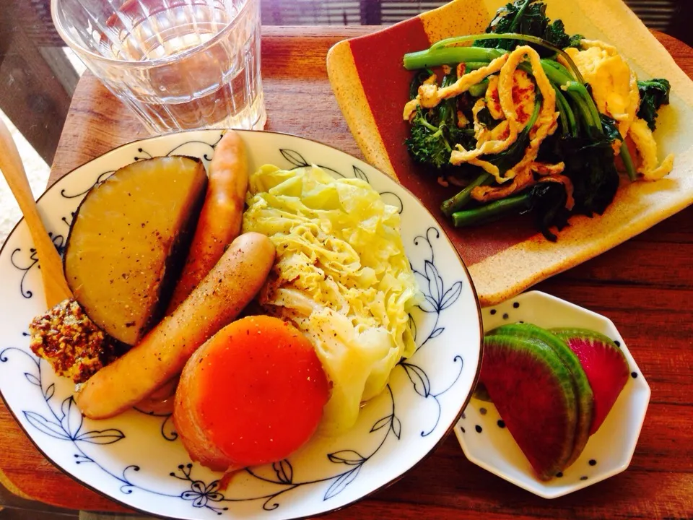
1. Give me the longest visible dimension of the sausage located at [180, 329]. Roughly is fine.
10 centimetres
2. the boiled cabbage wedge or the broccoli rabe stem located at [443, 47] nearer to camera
the boiled cabbage wedge
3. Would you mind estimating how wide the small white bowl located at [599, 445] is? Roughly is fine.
9 centimetres
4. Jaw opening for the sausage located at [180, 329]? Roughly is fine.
2 centimetres
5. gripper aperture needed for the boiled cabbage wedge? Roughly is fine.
7 centimetres
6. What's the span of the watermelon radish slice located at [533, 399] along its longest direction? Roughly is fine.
6 centimetres
